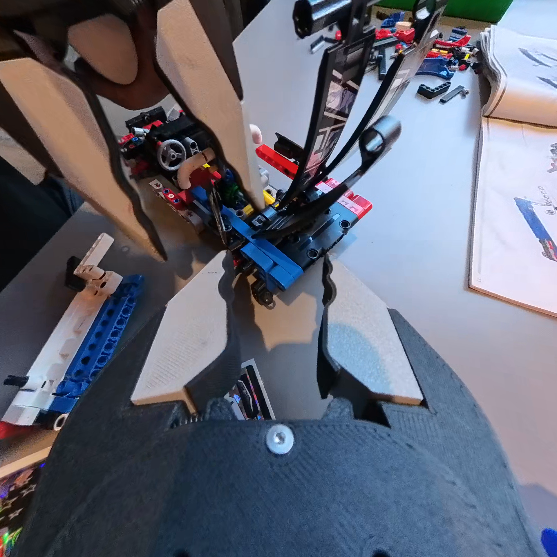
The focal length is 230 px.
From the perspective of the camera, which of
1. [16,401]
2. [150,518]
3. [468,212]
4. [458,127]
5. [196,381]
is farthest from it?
[458,127]

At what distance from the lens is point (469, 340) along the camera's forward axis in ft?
0.54

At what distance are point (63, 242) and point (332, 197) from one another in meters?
0.23

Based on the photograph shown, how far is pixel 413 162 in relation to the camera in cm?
25.2

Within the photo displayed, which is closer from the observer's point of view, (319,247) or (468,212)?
(319,247)

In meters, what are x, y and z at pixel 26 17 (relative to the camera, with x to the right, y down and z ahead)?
(-0.091, -0.094, 0.084)

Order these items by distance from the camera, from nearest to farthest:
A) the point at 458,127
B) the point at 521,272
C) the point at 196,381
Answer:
1. the point at 196,381
2. the point at 521,272
3. the point at 458,127

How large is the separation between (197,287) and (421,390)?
88 mm

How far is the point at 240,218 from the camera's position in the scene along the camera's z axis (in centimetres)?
16.2

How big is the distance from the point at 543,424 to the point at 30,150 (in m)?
0.31

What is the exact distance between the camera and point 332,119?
0.10m

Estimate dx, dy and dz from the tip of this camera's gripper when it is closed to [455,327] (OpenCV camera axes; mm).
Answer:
(129, 50, 17)

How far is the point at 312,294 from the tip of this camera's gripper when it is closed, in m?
0.05

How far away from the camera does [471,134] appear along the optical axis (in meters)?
0.27

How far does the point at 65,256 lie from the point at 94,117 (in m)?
0.15

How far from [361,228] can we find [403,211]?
1.86 inches

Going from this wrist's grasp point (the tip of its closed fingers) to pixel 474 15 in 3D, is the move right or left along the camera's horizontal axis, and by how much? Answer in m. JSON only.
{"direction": "right", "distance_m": 0.349}

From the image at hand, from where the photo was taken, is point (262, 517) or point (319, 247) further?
point (319, 247)

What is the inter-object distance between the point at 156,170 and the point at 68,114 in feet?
0.47

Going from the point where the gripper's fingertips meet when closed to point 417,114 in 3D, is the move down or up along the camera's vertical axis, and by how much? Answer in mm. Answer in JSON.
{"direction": "up", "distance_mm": 191}

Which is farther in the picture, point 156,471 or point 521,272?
point 521,272

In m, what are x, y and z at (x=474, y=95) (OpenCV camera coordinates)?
(0.260, -0.243, 0.310)

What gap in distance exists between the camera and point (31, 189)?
0.26m

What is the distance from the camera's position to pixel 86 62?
4.74 inches

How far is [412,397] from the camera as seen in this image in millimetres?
62

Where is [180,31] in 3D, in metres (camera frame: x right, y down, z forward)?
(-0.042, -0.105, 0.099)

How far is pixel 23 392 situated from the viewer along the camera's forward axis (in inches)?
5.51
